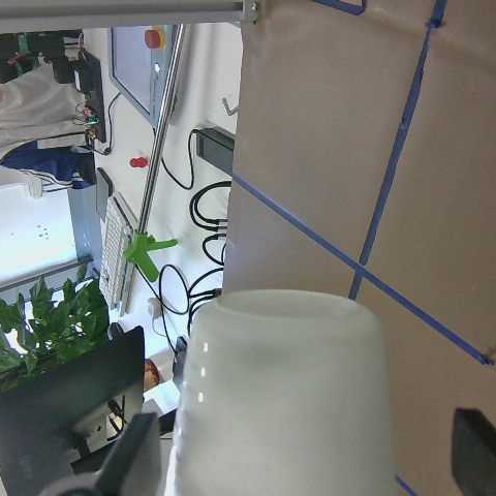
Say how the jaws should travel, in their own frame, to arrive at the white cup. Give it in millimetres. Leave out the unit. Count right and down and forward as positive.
-8, -19, -36

